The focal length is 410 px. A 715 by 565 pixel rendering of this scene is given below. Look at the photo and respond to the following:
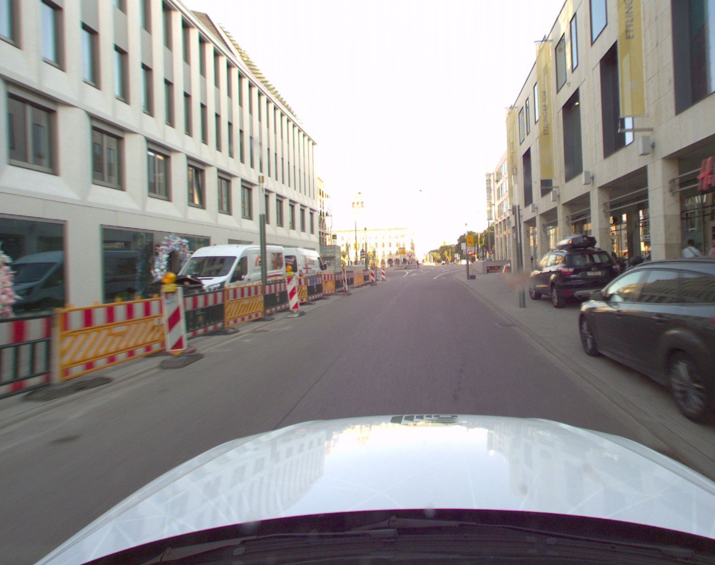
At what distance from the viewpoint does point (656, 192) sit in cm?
1140

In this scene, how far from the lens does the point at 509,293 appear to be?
17.4 m

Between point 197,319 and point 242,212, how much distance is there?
654 inches

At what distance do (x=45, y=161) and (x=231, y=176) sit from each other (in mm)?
10452

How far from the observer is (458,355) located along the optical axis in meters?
6.78

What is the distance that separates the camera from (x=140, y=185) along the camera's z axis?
16.5 meters

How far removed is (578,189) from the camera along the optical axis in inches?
716

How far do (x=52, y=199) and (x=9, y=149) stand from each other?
1.50 m

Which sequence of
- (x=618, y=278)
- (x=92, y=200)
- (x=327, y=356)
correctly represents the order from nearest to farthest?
(x=618, y=278) < (x=327, y=356) < (x=92, y=200)

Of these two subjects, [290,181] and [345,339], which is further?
[290,181]

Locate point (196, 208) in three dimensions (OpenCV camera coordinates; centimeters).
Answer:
(-737, -346, 2059)

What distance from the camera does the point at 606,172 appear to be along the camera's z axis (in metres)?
15.0

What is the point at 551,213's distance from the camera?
970 inches

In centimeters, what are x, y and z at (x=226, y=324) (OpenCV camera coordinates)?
(-302, 96, 1049)

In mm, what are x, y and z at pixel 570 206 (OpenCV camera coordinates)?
(11587, -4056, 20705)

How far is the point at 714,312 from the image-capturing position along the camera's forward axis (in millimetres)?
3109

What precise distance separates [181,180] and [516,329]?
1592cm

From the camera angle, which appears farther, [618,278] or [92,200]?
[92,200]

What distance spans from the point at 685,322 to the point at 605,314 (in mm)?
1771

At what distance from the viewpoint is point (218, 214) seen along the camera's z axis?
878 inches

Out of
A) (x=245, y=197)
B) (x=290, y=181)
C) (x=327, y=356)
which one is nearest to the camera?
(x=327, y=356)

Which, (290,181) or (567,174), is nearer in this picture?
(567,174)

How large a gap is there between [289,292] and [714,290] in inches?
452
